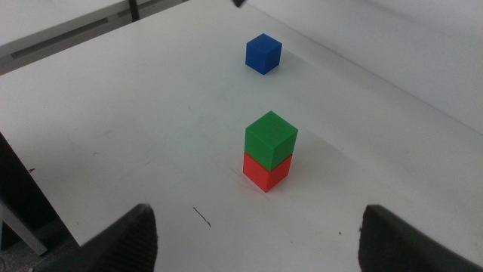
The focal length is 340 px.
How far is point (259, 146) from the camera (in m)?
0.45
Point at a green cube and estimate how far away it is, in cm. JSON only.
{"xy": [269, 139], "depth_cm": 44.1}
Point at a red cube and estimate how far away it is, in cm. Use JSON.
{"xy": [266, 171], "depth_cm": 47.2}
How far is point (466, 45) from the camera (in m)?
0.56
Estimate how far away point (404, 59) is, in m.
0.65
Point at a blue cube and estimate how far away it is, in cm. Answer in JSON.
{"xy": [263, 54], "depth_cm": 65.1}
